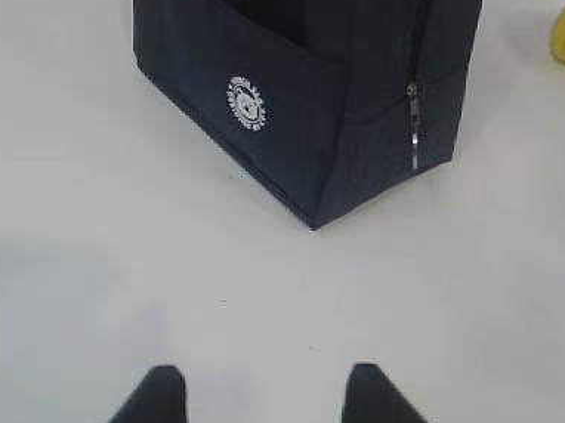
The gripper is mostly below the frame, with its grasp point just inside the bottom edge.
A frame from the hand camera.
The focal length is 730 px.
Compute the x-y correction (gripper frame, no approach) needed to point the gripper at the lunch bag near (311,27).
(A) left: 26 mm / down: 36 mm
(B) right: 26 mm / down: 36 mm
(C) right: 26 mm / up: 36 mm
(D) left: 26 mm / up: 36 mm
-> (C) right: 26 mm / up: 36 mm
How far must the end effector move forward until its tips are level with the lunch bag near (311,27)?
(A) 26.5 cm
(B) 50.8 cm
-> (A) 26.5 cm
